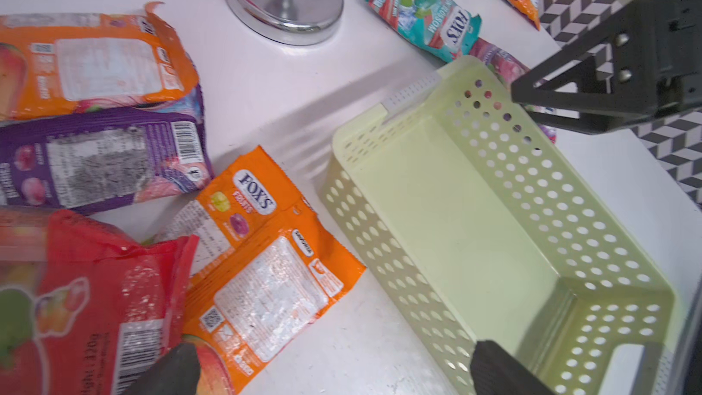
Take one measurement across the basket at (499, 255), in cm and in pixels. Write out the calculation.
Real size ~ 20.6 cm
Edges: (415, 330), (597, 197)
Apparent size = sqrt((597 - 415)**2 + (330 - 197)**2) = 225 px
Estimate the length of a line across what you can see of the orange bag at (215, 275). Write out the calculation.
Real size ~ 11.8 cm
Edges: (169, 226), (283, 347)
Apparent size = sqrt((283 - 169)**2 + (347 - 226)**2) = 166 px
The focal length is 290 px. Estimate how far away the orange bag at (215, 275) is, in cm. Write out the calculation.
Depth = focal length * real size / apparent size = 290 * 11.8 / 166 = 20.6 cm
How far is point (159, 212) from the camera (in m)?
0.24
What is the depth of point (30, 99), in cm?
19.6
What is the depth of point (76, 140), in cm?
21.3
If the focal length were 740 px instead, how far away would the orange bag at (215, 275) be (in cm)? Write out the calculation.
Depth = focal length * real size / apparent size = 740 * 11.8 / 166 = 52.6 cm
